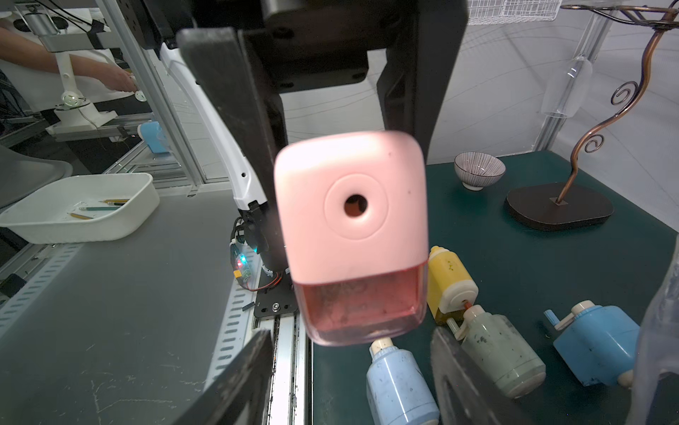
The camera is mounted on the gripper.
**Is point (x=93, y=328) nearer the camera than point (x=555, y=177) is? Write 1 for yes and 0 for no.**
1

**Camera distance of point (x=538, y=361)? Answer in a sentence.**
Relative to the camera, point (x=538, y=361) sits at a depth of 24.6 cm.

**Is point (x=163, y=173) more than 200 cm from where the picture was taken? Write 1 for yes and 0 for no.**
0

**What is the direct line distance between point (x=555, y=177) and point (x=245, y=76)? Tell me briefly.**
The straight-line distance between point (x=555, y=177) and point (x=245, y=76) is 83.2 cm.

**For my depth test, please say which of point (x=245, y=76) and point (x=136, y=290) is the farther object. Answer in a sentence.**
Between point (x=245, y=76) and point (x=136, y=290), the greater distance from the camera belongs to point (x=136, y=290).

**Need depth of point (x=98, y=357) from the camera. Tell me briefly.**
Point (x=98, y=357) is at a depth of 33.2 cm.

